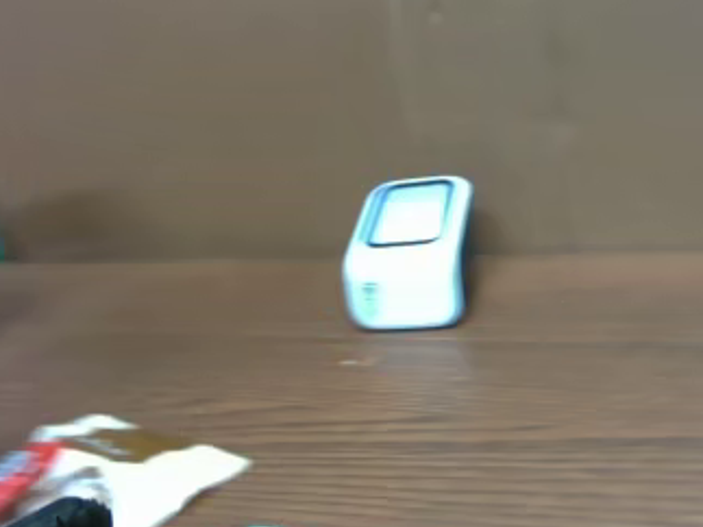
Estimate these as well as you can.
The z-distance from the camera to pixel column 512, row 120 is 60.9 centimeters.
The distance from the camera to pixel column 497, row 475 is 38.0 centimeters.
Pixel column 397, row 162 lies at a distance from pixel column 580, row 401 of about 33.6 centimeters.
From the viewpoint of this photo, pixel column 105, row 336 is 69.9 centimeters away.
